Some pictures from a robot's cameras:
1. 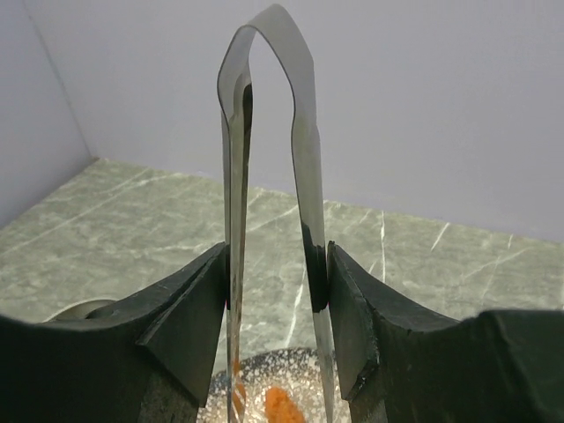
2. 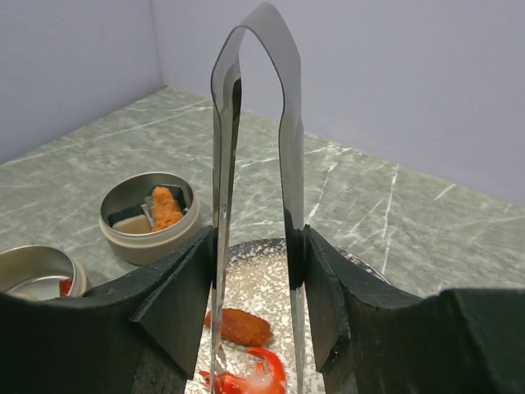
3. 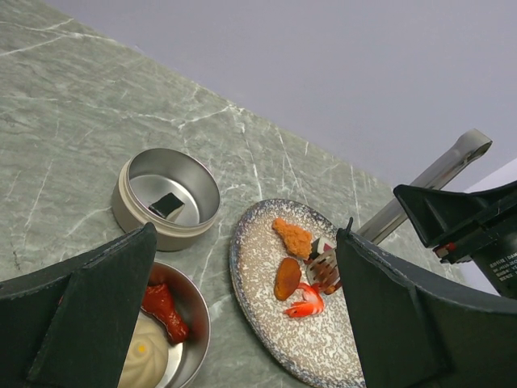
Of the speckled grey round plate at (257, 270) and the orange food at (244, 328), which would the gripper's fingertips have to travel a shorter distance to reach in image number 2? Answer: orange food
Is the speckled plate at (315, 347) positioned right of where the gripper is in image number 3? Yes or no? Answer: Yes
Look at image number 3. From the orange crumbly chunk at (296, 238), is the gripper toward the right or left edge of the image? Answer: left
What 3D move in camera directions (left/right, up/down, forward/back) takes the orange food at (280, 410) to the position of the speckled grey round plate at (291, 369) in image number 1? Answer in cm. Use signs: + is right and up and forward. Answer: 0.9, 1.5, 4.1
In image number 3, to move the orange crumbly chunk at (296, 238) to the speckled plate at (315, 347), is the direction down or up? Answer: down
